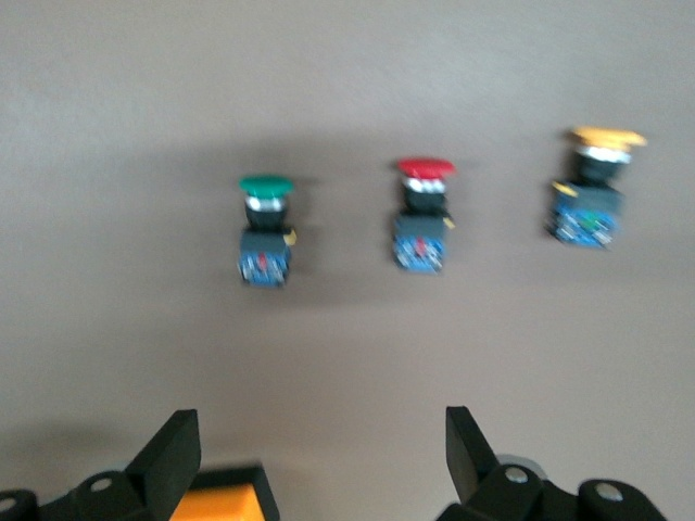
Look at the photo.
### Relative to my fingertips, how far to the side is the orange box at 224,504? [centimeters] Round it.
From here, 10 centimeters to the left.

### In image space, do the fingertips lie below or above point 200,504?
The fingertips appear above point 200,504 in the picture.

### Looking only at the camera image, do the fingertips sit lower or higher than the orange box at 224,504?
The fingertips are higher in the camera image.

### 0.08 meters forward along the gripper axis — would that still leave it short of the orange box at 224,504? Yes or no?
yes

